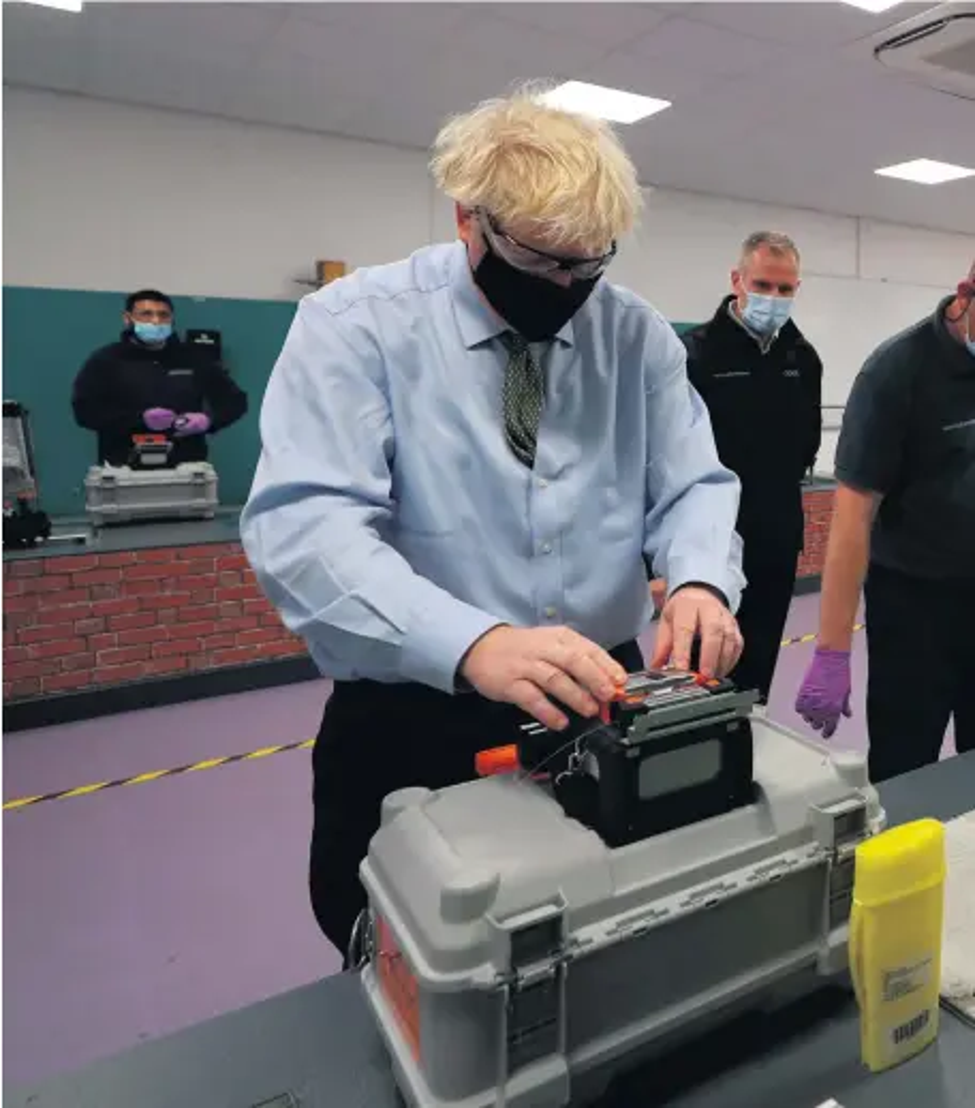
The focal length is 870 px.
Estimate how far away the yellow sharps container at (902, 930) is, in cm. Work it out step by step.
Endpoints: (902, 823), (891, 1068)
Real span ≈ 20.1 cm
Span in pixels = √((902 − 891)² + (1068 − 823)²) = 245 px
Depth = focal length × real span / span in pixels = 870 × 20.1 / 245 = 71.4 cm
